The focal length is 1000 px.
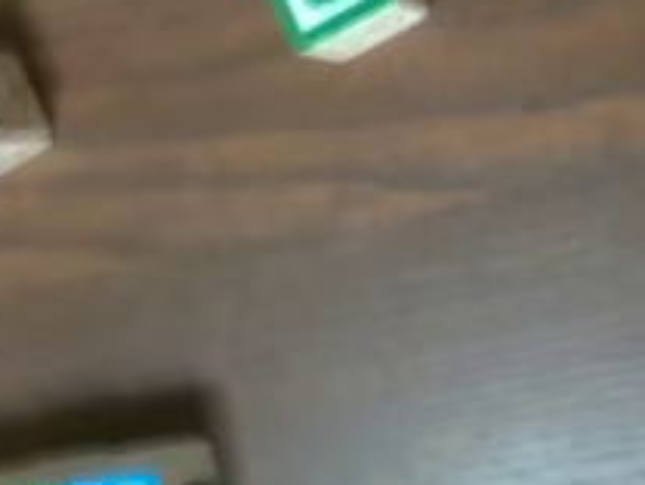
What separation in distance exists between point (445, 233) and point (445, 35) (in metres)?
0.06

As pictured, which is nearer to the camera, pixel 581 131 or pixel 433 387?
pixel 581 131

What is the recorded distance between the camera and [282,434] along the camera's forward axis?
0.996 feet

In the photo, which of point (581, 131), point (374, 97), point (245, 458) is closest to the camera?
point (581, 131)

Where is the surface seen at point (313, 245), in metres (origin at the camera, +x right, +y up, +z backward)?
(-0.001, -0.001, -0.295)

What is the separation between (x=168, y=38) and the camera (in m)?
0.30

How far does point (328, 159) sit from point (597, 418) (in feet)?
0.34

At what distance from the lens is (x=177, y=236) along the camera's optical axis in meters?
0.31

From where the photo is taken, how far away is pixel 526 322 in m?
0.27

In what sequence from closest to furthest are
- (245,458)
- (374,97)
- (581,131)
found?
(581,131)
(374,97)
(245,458)

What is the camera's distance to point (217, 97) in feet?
0.99

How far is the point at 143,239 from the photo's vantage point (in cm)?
31.4

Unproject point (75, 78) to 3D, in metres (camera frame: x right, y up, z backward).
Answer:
(-0.070, 0.049, -0.317)

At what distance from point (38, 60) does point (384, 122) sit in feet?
0.35

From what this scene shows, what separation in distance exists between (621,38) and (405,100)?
6.2 cm

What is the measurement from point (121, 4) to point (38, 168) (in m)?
0.06

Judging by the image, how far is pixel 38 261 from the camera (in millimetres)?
328

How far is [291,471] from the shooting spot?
0.30 m

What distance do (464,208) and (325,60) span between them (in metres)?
0.06

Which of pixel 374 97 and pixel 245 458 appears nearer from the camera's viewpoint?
pixel 374 97

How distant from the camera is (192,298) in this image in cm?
31.0

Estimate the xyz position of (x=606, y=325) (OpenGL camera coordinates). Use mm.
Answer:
(77, -23, -265)
